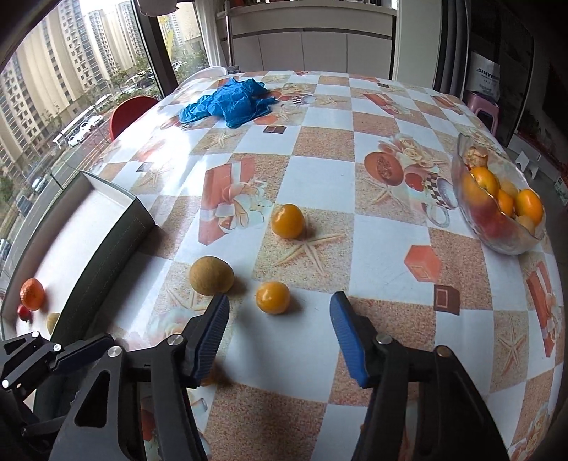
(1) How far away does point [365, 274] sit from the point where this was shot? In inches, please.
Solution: 5.2 in
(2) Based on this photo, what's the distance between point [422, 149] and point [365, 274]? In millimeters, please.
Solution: 188 mm
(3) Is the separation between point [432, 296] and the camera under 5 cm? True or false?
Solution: false
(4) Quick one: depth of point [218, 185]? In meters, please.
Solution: 0.193 m
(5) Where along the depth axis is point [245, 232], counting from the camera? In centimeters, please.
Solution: 16.1 cm
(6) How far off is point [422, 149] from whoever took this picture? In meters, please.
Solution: 0.202 m
